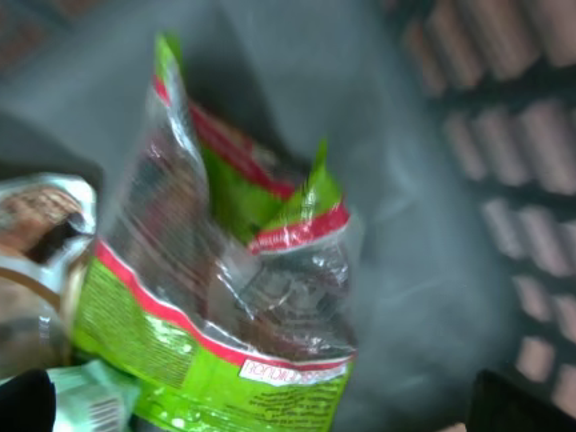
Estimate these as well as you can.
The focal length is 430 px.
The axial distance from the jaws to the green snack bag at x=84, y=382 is 6.8 cm.
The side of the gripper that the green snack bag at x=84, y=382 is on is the left.
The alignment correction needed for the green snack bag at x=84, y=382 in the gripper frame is 7.2 cm left and 6.3 cm down.
